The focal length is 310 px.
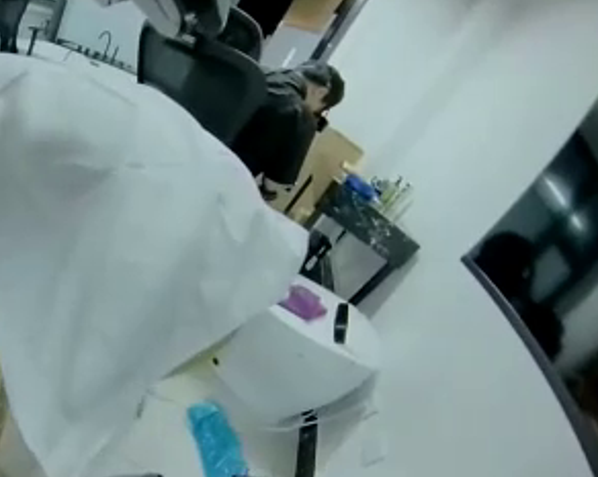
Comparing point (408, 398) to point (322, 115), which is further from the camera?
point (322, 115)

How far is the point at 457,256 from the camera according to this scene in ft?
3.981

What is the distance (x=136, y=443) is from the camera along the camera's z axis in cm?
74.1

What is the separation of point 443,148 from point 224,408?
5.926 feet

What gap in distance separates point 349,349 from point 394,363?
209 millimetres

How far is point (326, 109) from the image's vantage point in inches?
54.03

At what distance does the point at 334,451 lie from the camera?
99.4cm

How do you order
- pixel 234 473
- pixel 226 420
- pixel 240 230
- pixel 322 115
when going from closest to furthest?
pixel 240 230 → pixel 234 473 → pixel 226 420 → pixel 322 115

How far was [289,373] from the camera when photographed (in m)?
1.057

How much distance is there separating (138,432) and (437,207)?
161.3 centimetres

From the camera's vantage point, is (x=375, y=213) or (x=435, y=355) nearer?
(x=435, y=355)

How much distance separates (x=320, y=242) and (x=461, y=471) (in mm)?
1210

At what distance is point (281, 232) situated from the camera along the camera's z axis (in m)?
0.364

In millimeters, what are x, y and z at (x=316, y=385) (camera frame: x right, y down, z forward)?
(86, 529, 1073)

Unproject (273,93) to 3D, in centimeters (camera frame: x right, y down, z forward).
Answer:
(-7.1, -51.9, 112.5)

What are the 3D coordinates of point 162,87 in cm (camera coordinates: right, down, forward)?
(-40.8, -52.0, 95.4)

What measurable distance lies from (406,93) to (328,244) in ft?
4.752

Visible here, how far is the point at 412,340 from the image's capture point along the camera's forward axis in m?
1.117

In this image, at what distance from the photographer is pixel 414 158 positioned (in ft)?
7.015

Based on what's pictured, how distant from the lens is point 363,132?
8.392 feet

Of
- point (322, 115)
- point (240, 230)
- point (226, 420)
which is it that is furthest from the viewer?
point (322, 115)

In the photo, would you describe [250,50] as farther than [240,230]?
Yes

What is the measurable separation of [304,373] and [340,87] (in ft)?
3.678
